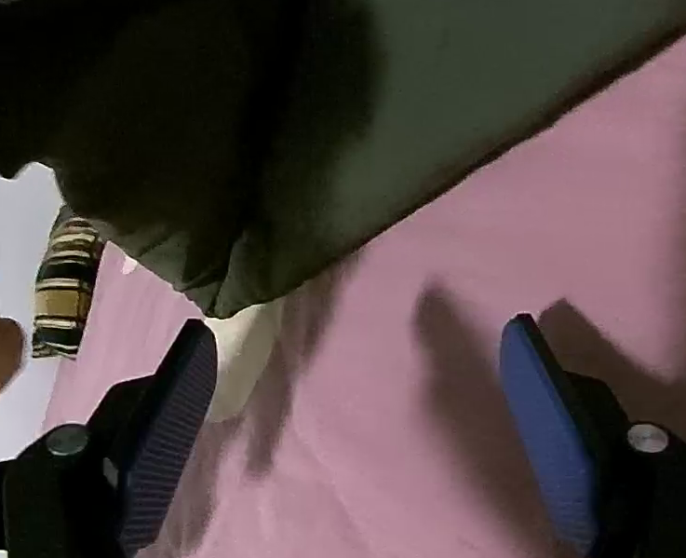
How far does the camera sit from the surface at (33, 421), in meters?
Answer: 1.210 m
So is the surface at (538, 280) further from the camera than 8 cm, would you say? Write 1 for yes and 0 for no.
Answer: 1
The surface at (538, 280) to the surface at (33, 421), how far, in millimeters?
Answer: 1375 mm
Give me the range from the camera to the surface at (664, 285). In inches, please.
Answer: 3.8 in
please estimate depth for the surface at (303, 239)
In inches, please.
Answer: 8.7 in
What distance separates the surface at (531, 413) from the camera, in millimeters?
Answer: 96 mm
